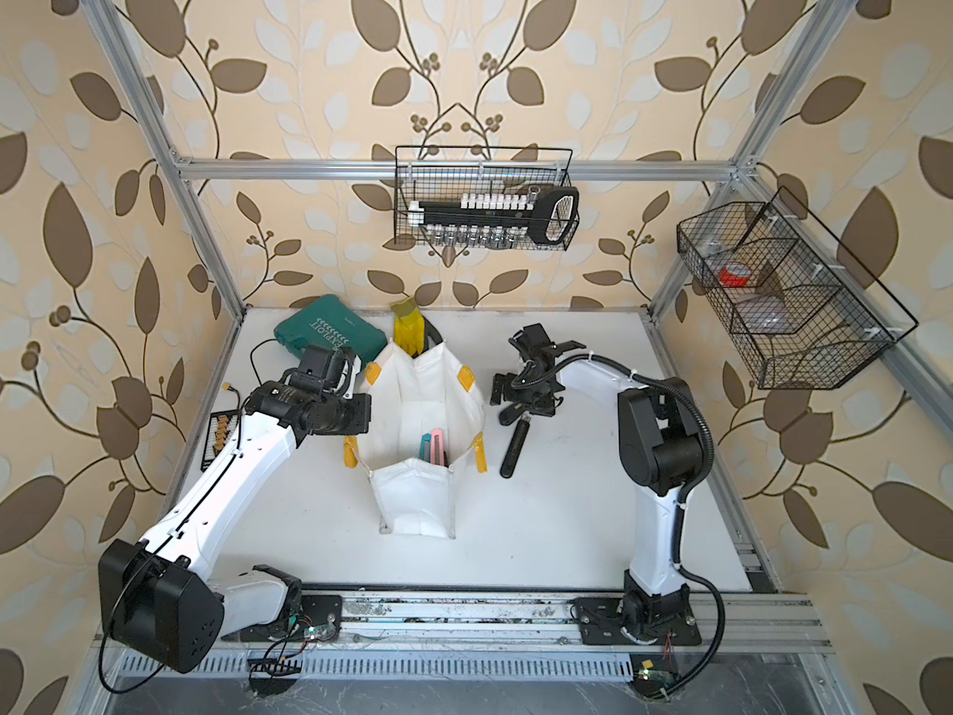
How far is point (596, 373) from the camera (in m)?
0.662
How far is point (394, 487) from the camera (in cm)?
73.4
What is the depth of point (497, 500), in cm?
88.9
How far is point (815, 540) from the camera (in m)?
0.767
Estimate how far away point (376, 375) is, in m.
0.842
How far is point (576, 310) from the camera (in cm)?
126.6
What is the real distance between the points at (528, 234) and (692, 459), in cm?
51.7
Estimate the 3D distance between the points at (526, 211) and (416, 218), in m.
0.211
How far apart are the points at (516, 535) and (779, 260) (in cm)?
69.9
